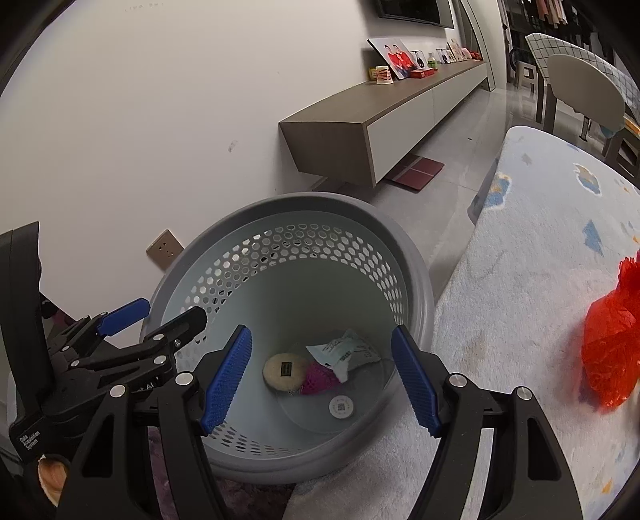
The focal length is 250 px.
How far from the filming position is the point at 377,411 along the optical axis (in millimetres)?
110

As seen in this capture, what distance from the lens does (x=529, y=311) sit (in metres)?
0.132

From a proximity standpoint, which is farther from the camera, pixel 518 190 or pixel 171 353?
pixel 518 190

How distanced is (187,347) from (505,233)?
348mm

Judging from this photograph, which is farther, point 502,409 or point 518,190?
point 518,190

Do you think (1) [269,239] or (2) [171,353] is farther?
(1) [269,239]

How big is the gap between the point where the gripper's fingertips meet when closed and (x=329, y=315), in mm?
234

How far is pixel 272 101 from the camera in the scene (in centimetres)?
62.2

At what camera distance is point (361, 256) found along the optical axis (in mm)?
253

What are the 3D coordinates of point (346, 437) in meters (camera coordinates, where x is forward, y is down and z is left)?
(0.106, 0.084, -0.013)

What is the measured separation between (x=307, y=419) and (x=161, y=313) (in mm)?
268

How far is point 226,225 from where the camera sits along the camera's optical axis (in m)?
0.262

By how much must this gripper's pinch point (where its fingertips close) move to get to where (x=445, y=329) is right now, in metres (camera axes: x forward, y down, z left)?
(0.019, 0.001, -0.082)

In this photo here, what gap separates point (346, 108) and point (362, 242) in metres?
0.607

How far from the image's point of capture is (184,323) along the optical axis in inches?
5.48

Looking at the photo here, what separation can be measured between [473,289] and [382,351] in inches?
8.40

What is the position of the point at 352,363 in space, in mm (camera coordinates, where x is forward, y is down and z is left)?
(361, 140, -48)

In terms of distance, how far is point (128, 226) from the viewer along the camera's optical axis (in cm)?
47.7

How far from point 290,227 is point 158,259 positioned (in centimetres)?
50.4

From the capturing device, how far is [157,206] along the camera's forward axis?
520mm

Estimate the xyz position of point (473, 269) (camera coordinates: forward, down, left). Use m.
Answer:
(0.167, -0.003, -0.119)

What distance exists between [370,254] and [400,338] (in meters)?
0.141

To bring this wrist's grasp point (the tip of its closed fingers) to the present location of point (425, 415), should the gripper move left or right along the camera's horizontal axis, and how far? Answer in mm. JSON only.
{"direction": "right", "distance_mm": 35}

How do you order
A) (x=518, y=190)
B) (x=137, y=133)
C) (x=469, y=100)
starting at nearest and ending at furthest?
1. (x=518, y=190)
2. (x=137, y=133)
3. (x=469, y=100)

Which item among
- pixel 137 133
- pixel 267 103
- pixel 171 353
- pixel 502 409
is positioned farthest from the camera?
pixel 267 103

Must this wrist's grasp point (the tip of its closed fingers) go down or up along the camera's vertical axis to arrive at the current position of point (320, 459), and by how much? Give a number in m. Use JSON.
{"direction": "down", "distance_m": 0.061}

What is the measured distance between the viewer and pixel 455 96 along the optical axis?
0.926m
